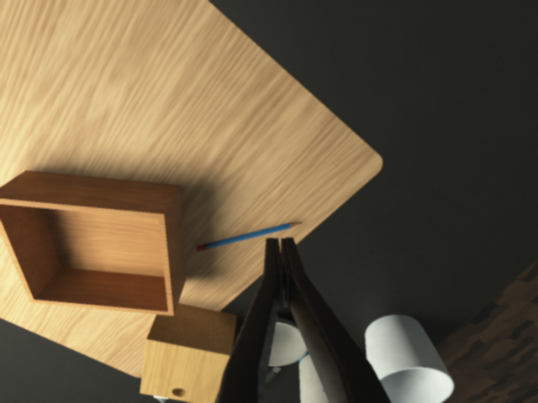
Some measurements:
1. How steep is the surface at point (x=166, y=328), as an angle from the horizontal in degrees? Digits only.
90
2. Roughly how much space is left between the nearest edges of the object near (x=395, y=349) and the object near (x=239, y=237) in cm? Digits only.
19.4
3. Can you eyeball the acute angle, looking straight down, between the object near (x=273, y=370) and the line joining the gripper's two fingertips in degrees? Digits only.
62
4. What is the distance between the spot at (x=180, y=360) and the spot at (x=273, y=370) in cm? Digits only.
16.2
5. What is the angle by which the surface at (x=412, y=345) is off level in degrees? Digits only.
84
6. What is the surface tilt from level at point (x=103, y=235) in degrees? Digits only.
0
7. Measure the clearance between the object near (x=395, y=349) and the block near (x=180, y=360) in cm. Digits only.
17.4
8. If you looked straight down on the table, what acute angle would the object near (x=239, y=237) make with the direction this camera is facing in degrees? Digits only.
67
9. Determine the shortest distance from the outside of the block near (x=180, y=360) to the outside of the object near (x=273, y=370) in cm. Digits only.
7.1
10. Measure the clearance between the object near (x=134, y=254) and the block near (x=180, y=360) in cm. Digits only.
4.1
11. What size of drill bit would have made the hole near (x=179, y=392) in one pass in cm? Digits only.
2.2
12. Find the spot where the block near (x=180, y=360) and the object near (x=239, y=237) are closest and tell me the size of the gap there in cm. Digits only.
10.3
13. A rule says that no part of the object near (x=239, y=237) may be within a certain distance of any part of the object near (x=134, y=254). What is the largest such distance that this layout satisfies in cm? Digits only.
1.6
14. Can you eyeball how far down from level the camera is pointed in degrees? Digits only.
58
